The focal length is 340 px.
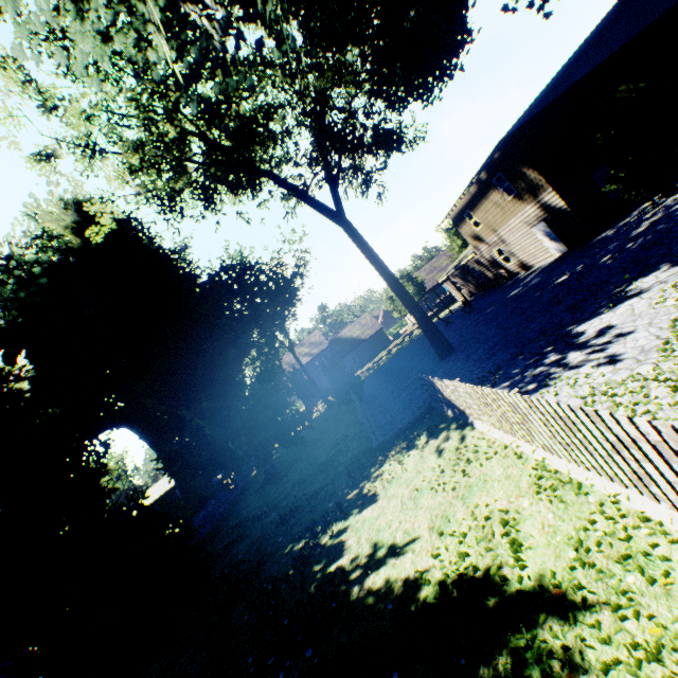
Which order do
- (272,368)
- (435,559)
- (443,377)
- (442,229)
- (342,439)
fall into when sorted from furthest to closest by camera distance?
(442,229), (272,368), (342,439), (443,377), (435,559)

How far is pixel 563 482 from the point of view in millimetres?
4633

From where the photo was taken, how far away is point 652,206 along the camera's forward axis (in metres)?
14.4

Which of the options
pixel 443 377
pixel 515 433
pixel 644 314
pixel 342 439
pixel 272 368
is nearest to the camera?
pixel 515 433

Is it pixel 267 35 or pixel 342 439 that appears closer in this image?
pixel 267 35

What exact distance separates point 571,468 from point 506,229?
21831 mm

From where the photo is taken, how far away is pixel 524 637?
324cm

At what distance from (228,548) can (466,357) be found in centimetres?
1280

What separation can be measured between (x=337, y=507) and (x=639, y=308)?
886cm

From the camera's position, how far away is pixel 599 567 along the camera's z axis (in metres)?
3.31

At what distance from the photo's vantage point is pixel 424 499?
679 centimetres

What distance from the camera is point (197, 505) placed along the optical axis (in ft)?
112

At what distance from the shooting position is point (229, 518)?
23.3 metres

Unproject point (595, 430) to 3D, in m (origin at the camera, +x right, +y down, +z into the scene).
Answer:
(2.64, 0.94, 3.49)

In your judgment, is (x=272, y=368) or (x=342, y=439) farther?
(x=272, y=368)

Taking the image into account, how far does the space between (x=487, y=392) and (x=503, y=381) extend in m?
3.93

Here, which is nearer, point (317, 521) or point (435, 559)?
point (435, 559)

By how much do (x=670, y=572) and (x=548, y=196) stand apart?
19906mm

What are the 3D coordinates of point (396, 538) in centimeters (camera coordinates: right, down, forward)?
(107, 369, 626)

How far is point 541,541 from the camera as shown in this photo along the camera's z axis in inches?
160

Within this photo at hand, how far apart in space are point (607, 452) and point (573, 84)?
2275cm

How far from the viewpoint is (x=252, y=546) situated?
478 inches

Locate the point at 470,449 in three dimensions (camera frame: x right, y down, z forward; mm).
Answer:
(2815, 2362, 7234)
